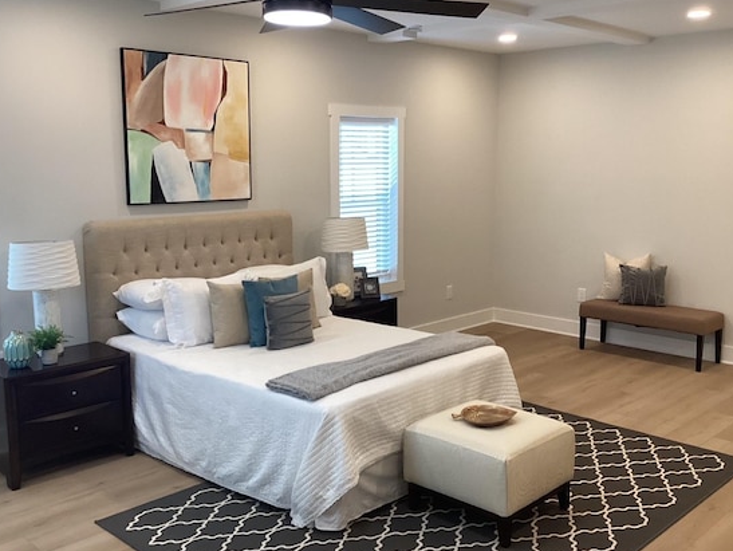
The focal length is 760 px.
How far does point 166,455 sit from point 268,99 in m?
2.58

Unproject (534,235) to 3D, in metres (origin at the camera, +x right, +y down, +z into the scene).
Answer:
(1.59, -0.38, 7.29)

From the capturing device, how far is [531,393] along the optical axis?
17.7ft

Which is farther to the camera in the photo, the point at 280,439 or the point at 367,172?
the point at 367,172

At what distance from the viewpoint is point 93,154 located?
448cm

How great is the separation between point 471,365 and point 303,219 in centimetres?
214

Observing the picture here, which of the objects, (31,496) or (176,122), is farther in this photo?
(176,122)

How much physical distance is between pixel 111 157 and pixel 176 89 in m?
0.60

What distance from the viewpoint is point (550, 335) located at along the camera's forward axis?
709 centimetres

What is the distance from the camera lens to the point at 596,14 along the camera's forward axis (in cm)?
519

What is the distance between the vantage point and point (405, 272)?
6646mm

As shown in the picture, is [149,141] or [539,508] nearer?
[539,508]

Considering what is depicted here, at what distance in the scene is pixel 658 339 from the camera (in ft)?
21.2

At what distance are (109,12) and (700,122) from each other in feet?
14.7

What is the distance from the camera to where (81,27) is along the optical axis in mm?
4359

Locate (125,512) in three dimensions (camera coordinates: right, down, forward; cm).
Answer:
(-113, 111, 357)

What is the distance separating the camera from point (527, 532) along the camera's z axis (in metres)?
3.37

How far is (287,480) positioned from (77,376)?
1338 mm

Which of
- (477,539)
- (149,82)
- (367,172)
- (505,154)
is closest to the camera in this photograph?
(477,539)

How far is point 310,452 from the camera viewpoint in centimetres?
334

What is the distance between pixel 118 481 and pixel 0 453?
23.9 inches

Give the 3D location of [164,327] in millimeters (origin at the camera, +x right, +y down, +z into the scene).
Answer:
(-1156, 298, 4353)

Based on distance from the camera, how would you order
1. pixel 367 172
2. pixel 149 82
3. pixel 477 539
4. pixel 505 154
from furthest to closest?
pixel 505 154 > pixel 367 172 > pixel 149 82 > pixel 477 539
